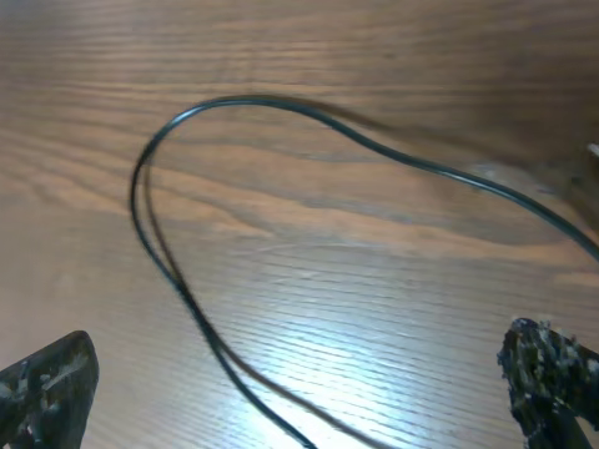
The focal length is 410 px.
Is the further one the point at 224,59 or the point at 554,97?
the point at 224,59

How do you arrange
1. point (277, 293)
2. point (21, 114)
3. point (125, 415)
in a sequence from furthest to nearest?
1. point (21, 114)
2. point (125, 415)
3. point (277, 293)

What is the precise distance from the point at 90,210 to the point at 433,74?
241 mm

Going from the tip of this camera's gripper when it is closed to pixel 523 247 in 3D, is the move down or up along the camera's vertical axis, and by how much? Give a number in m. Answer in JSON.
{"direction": "up", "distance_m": 0.024}

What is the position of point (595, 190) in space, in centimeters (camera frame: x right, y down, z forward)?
(13.0, -1.5, 18.0)

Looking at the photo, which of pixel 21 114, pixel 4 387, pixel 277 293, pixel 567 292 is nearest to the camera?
pixel 4 387

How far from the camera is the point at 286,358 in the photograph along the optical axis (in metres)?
0.230

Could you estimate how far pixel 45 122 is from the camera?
0.997 feet

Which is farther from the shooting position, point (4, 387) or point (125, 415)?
point (125, 415)

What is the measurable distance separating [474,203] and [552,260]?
41 mm

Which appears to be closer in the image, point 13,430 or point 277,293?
point 13,430

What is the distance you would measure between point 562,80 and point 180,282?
0.232 meters

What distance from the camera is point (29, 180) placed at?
309mm

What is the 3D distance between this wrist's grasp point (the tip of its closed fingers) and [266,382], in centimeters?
15.1

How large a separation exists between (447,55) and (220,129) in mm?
133

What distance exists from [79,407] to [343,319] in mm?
151

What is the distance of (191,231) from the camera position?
0.834 ft

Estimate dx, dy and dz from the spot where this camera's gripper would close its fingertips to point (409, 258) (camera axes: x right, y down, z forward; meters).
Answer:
(0.059, -0.017, 0.112)

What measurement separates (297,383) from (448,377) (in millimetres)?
80

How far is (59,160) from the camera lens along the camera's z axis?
298mm

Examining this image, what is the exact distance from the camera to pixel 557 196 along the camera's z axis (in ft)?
0.607

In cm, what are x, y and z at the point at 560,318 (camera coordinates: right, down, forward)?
(11.7, 4.2, 18.4)

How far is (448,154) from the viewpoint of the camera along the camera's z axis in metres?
0.202

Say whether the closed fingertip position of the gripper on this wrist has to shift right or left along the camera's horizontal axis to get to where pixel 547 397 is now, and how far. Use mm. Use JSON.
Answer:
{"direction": "right", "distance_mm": 51}

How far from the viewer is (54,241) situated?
0.977ft

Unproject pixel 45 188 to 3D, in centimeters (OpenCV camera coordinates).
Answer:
(-19.4, -2.7, 30.2)

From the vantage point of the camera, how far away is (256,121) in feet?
0.787
